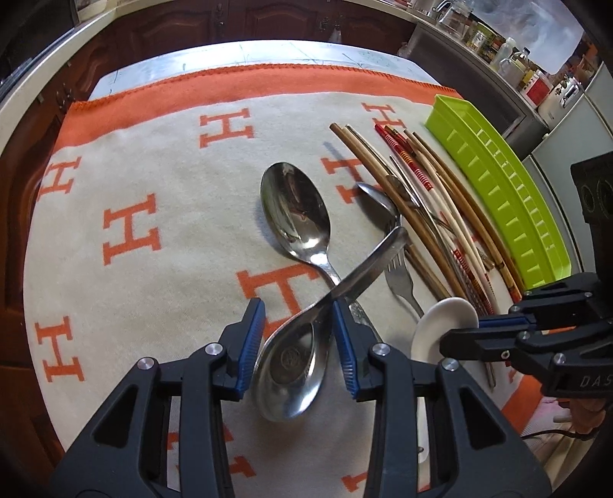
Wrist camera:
[request] Does this frame include the large steel tablespoon? Yes or no?
[reply] yes
[request] Find a steel soup spoon. Give the pixel, then the depth in cm. Answer not visible if you can't see it.
[reply] (291, 367), 10.5 centimeters
[request] which one closer to camera, the spot at (197, 319) or the spot at (394, 201)? Use a full sentence.
[reply] From the camera's viewpoint, the closer of the spot at (197, 319) and the spot at (394, 201) is the spot at (197, 319).
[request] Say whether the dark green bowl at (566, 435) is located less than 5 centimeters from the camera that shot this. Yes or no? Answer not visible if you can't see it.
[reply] not visible
